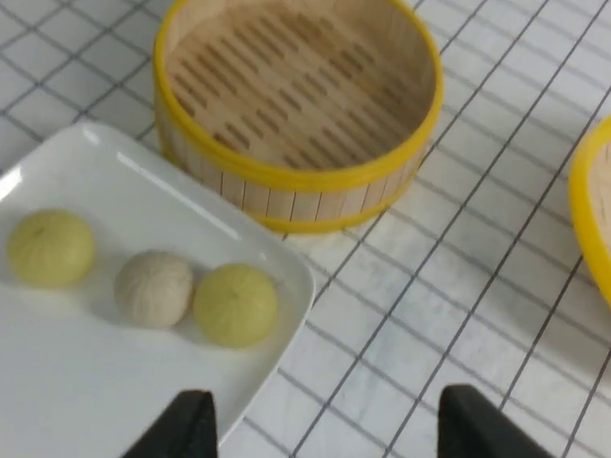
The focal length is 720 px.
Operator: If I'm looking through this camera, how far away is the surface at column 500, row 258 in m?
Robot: Its depth is about 0.556 m.
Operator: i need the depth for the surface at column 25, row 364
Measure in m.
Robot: It's roughly 0.462 m from the lens.
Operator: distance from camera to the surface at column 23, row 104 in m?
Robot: Roughly 0.589 m.
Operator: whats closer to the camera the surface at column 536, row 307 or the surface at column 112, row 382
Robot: The surface at column 112, row 382 is closer.
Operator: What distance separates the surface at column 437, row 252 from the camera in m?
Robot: Roughly 0.553 m from the viewpoint.
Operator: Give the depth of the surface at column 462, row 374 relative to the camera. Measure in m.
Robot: I'd estimate 0.498 m.
